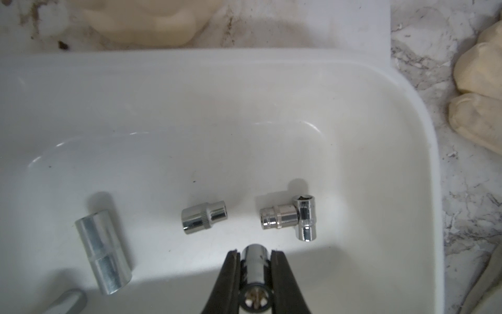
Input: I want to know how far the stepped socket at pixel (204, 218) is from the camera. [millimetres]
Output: Somewhere near 119 mm.
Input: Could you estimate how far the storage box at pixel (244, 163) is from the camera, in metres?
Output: Roughly 0.132 m.
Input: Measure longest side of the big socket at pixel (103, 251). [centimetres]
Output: around 5.0 cm
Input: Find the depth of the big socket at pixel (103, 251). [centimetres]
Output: Its depth is about 11.1 cm.
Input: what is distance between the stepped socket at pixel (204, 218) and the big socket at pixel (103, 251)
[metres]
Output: ~0.065 m
